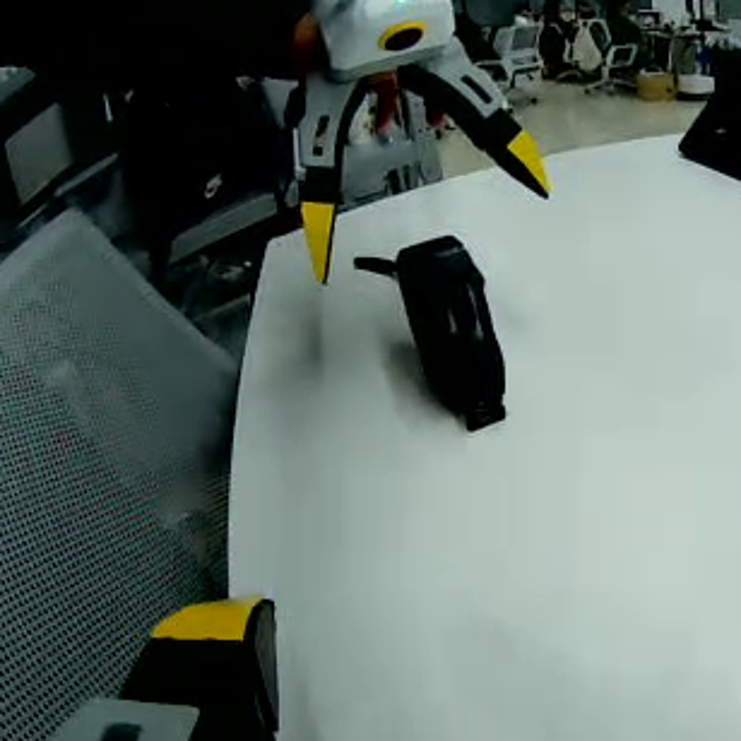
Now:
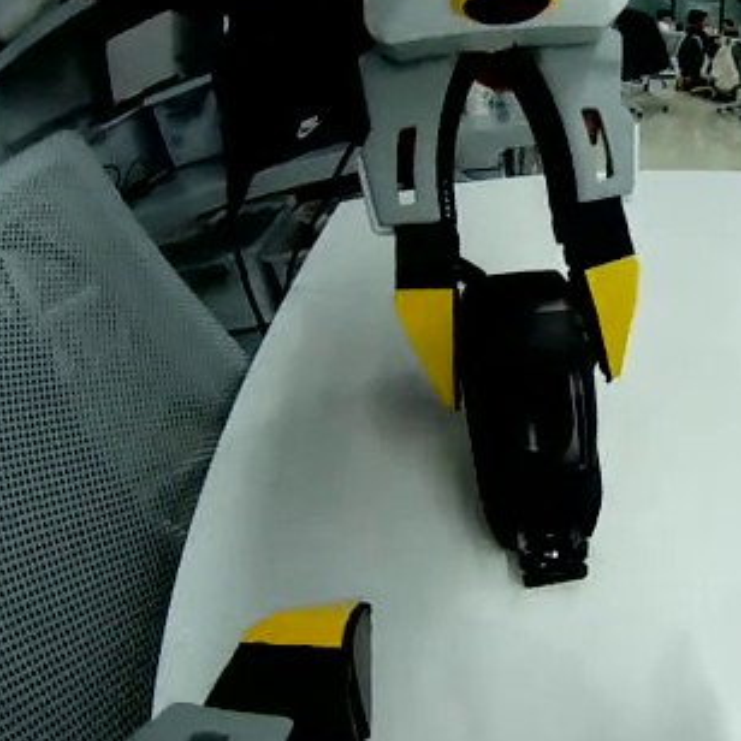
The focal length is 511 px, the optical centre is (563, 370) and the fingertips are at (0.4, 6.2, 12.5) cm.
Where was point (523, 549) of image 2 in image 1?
[465, 408]
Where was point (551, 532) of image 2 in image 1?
[478, 392]
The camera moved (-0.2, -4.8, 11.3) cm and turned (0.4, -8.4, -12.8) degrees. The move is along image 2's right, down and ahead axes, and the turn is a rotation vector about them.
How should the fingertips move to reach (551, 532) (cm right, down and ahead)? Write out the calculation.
Same point in image 1: (478, 392)
Lens distortion: small
With the camera's turn undone = (478, 392) rotated by (-0.4, 8.4, 12.8) degrees = (550, 384)
Disparity in y = 384 - 532 = -148 px
Pixels from centre = 384 - 370 = 14 px
Depth = (focal length * move down - pixels from centre * move ahead) / disparity = (511 * (-4.8) - 14 * 11.3) / (-148) = (-2452.8 - 158.2) / (-148) = -2611 / (-148) = 17.6 cm
Right of the camera: about -0.4 cm
Down from the camera: about 5.8 cm
From the fingertips = (right, down, depth) - fingertips = (-0.4, 5.8, 17.6) - (0.4, 6.2, 12.5) = (-0.8, -0.4, 5.1) cm
Between the fingers? no
